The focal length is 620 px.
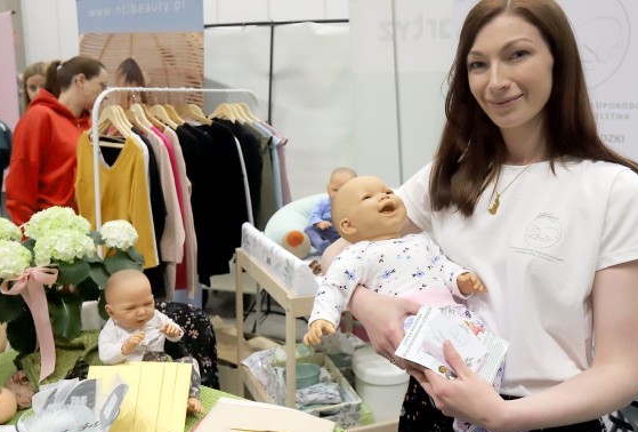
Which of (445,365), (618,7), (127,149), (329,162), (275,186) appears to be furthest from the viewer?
(329,162)

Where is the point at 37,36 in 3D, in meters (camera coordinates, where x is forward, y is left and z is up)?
(5.91, 2.68, 1.71)

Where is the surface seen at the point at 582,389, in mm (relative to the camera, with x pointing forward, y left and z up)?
(965, -412, -270)

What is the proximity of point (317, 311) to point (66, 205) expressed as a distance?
2116 mm

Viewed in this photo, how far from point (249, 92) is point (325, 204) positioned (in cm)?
121

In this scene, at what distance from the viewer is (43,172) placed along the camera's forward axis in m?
3.04

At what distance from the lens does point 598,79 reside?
7.56ft

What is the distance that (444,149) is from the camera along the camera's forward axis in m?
1.28

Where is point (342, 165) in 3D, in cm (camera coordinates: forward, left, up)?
(410, -16, 34)

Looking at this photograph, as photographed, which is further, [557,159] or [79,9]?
[79,9]

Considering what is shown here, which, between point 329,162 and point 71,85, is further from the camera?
point 329,162

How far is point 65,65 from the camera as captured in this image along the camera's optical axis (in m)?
3.16

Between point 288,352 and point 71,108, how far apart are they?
183 centimetres

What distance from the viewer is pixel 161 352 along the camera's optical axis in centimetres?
155

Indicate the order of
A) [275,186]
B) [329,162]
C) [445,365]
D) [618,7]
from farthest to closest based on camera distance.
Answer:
[329,162]
[275,186]
[618,7]
[445,365]

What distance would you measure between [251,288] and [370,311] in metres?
2.62

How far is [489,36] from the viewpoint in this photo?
3.52ft

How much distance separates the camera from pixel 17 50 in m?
5.89

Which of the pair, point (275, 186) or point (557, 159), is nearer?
point (557, 159)

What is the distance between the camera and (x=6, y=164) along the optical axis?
4.13 m

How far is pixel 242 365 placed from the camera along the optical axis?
2.85m

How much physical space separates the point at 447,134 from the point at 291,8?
133 inches

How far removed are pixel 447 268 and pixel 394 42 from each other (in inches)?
85.1
